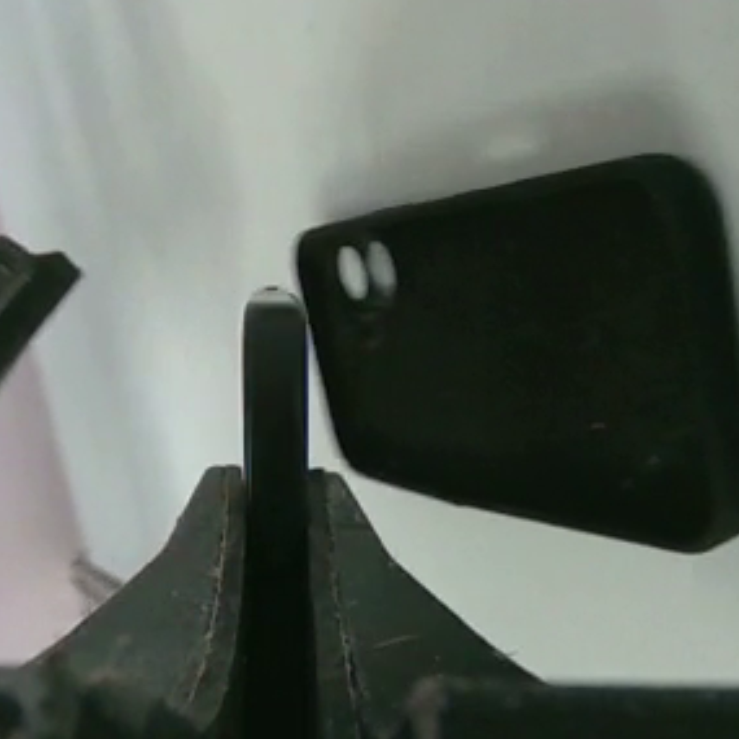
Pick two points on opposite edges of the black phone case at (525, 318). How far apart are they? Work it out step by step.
Real span ~ 7.8 cm
Edges: (498, 188), (568, 526)
Span in pixels = sqrt((568 - 498)**2 + (526 - 188)**2) = 345 px
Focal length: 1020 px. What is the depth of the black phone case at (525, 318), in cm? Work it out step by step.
Depth = focal length * real span / span in pixels = 1020 * 7.8 / 345 = 23.1 cm
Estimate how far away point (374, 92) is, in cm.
27.4
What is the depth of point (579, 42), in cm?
20.2
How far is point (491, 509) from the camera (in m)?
0.259
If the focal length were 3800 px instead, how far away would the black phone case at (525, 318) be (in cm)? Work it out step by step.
Depth = focal length * real span / span in pixels = 3800 * 7.8 / 345 = 85.9 cm
